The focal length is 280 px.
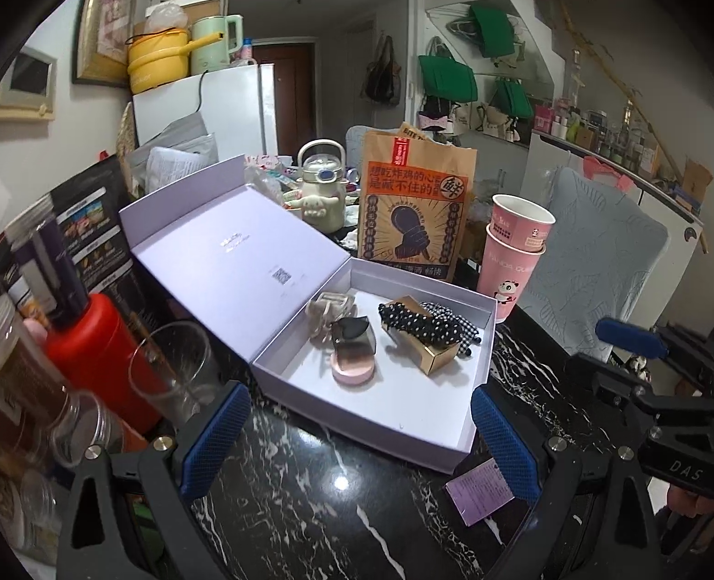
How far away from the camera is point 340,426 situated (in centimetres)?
25.4

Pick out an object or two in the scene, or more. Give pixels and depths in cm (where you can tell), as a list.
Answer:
- beige clip (326, 309): 28.8 cm
- pink round compact (354, 371): 29.6 cm
- red bottle (97, 355)
- brown paper bag (414, 213): 37.6 cm
- open lilac box (455, 444)
- glass tumbler (175, 365)

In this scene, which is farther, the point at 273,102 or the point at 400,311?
the point at 273,102

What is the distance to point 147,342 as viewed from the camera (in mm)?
213

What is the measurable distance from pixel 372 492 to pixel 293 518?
0.258 ft

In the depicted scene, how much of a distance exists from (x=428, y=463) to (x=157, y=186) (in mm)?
629

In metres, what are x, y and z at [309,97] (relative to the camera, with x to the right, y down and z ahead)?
(-0.643, -2.634, 3.159)

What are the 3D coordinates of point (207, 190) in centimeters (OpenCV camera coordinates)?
(-22.0, -15.0, 35.6)

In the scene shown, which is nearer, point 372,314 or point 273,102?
point 372,314

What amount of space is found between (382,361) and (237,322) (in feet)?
0.573

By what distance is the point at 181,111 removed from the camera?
0.662m

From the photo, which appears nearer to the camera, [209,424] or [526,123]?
[209,424]

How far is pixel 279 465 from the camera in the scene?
230 mm

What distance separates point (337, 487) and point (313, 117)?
4099mm

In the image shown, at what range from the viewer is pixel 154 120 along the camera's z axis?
2.077ft

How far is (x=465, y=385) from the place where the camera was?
30.2cm

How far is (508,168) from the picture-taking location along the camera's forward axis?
1848 mm

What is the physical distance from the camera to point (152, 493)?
0.042m
